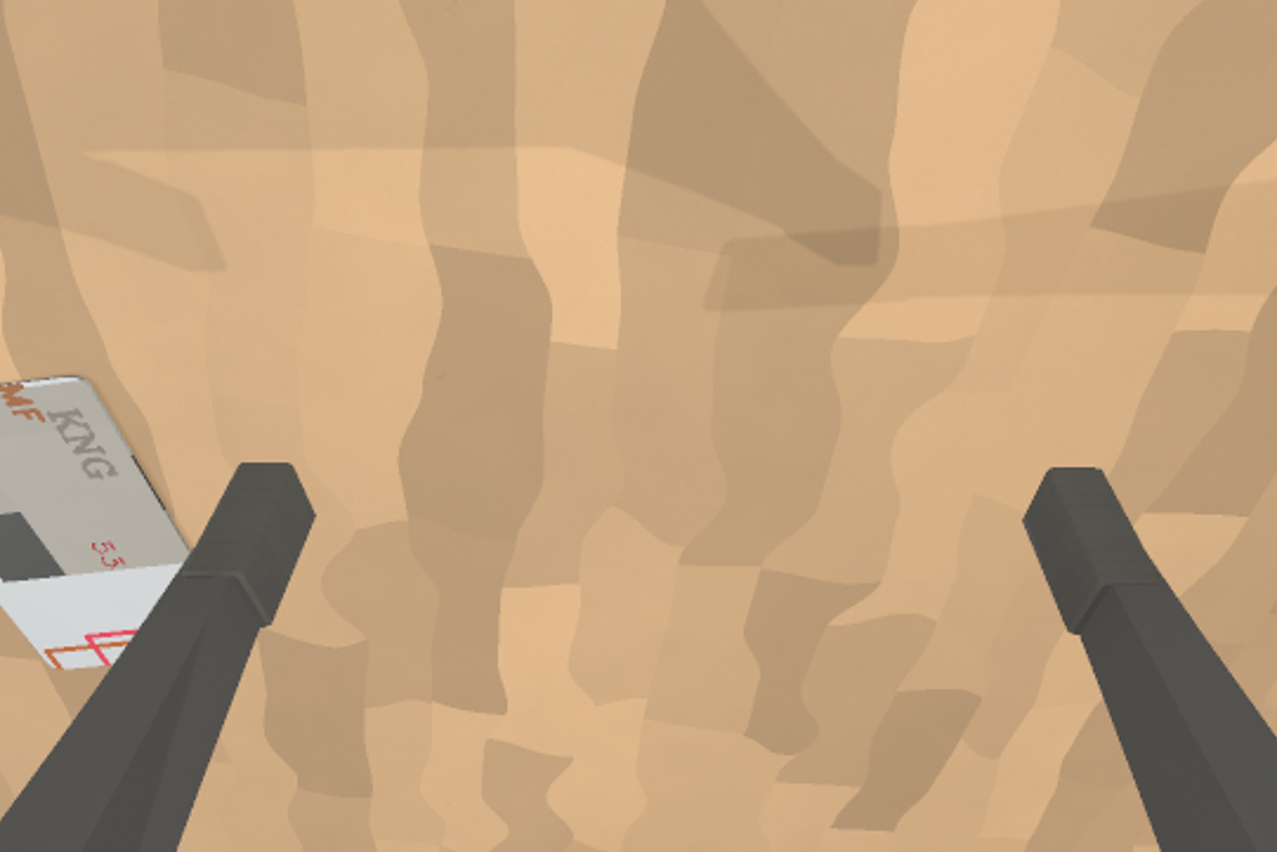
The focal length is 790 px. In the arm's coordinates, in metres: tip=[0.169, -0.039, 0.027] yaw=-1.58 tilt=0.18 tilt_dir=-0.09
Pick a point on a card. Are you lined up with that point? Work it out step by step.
Card: at (43, 510)
Where the gripper would land: (663, 336)
Offset right in the picture ≈ -0.141 m
Offset up in the picture ≈ -0.045 m
Picture right, in the arm's axes = (cos(yaw), sin(yaw)) = (cos(-1.58), sin(-1.58)) = (-0.009, -1.000)
Picture up, in the arm's axes = (-sin(yaw), cos(yaw)) = (1.000, -0.009)
Move = offset right * picture right + offset up * picture up = -0.141 * (-0.009, -1.000) + (-0.045) * (1.000, -0.009) = (-0.044, 0.141) m
Target = tip + move = (0.169, -0.039) + (-0.044, 0.141) = (0.125, 0.102) m
Length of the move = sqrt((-0.044)^2 + 0.141^2) = 0.148 m
Lined up (within 0.02 m)? 0.148 >= 0.02, so no
